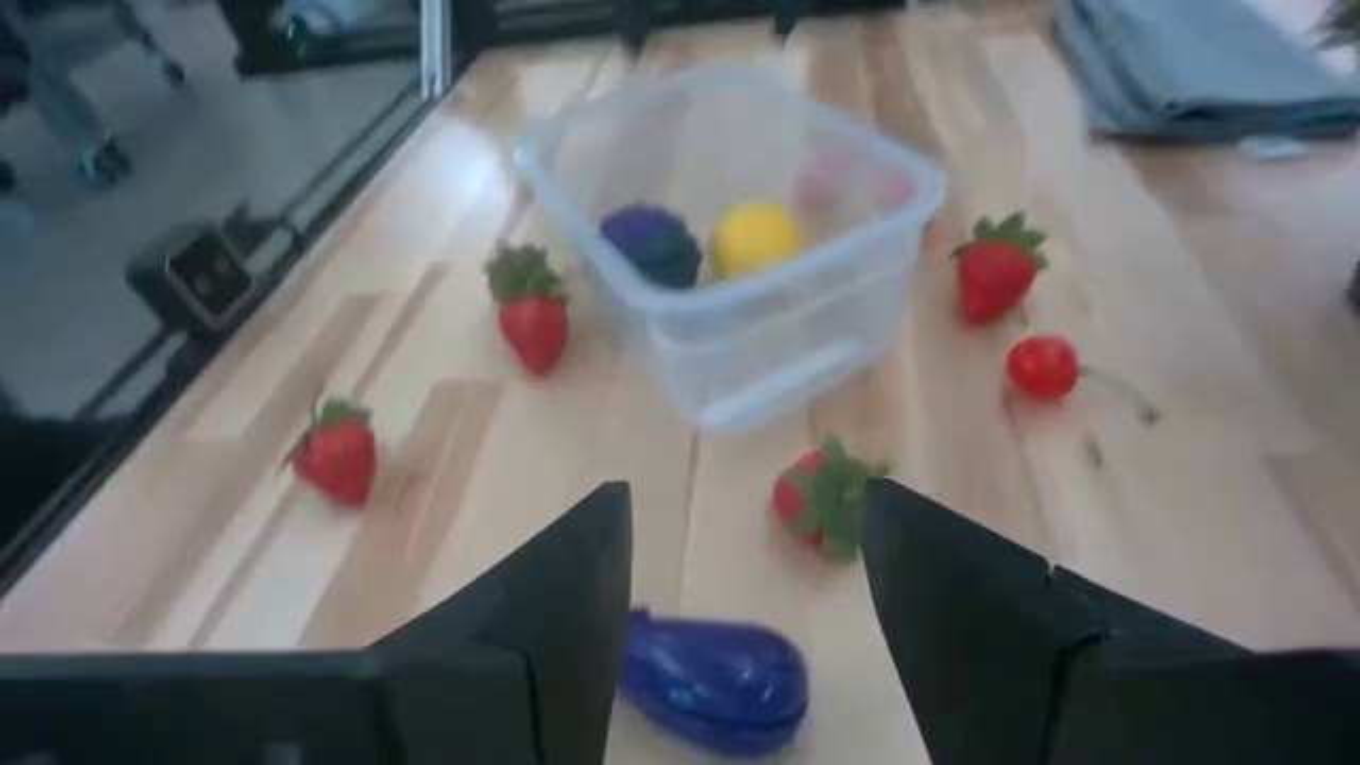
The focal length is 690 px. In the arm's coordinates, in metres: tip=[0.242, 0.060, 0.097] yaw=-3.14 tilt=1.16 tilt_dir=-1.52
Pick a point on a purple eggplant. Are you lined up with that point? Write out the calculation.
Purple eggplant: pixel (717, 674)
Where the gripper would land if lowered vertically: (766, 719)
Gap right in the picture ≈ -0.012 m
Gap up in the picture ≈ 0.011 m
Picture right, in the arm's axes = (cos(yaw), sin(yaw)) = (cos(-3.14), sin(-3.14)) = (-1.000, -0.002)
Picture up, in the arm's axes = (-sin(yaw), cos(yaw)) = (0.002, -1.000)
Move = gap right · picture right + gap up · picture up = -0.012 · (-1.000, -0.002) + 0.011 · (0.002, -1.000) = (0.012, -0.011) m
New position = tip + move = (0.242, 0.060) + (0.012, -0.011) = (0.254, 0.049) m
Distance to move = √(0.012² + (-0.011)²) = 0.016 m
Lined up (within 0.02 m)? 0.016 < 0.02, so yes
